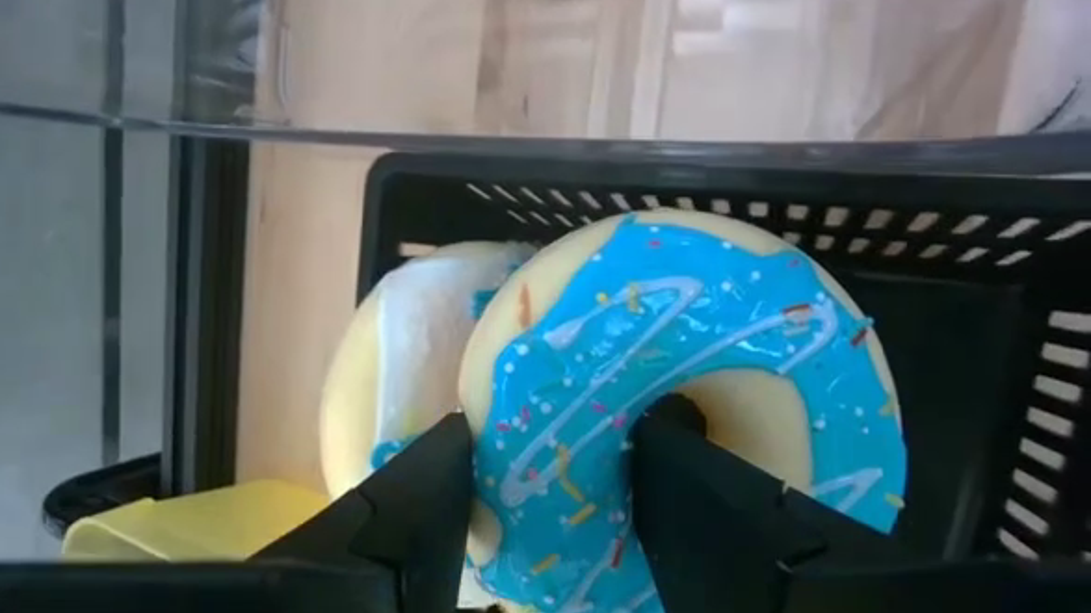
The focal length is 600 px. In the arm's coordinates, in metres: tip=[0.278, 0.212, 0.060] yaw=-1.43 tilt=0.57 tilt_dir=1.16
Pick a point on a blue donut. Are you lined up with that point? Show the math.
Blue donut: pixel (720, 331)
Going straight down, the gripper lands at: (555, 433)
Error right in the picture ≈ 0.028 m
Error up in the picture ≈ 0.019 m
Picture right, in the arm's axes = (cos(yaw), sin(yaw)) = (cos(-1.43), sin(-1.43)) = (0.140, -0.990)
Picture up, in the arm's axes = (-sin(yaw), cos(yaw)) = (0.990, 0.140)
Move = error right * picture right + error up * picture up = 0.028 * (0.140, -0.990) + 0.019 * (0.990, 0.140) = (0.023, -0.025) m
Target = tip + move = (0.278, 0.212) + (0.023, -0.025) = (0.301, 0.187) m
Length of the move = sqrt(0.023^2 + (-0.025)^2) = 0.034 m
Lined up (within 0.02 m)? 0.034 >= 0.02, so no
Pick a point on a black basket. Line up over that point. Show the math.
Black basket: pixel (998, 361)
Going straight down, the gripper lands at: (555, 433)
Error right in the picture ≈ 0.076 m
Error up in the picture ≈ 0.010 m
Picture right, in the arm's axes = (cos(yaw), sin(yaw)) = (cos(-1.43), sin(-1.43)) = (0.140, -0.990)
Picture up, in the arm's axes = (-sin(yaw), cos(yaw)) = (0.990, 0.140)
Move = error right * picture right + error up * picture up = 0.076 * (0.140, -0.990) + 0.010 * (0.990, 0.140) = (0.021, -0.074) m
Target = tip + move = (0.278, 0.212) + (0.021, -0.074) = (0.299, 0.138) m
Length of the move = sqrt(0.021^2 + (-0.074)^2) = 0.077 m
Lined up before moving (within 0.02 m)? 0.077 >= 0.02, so no
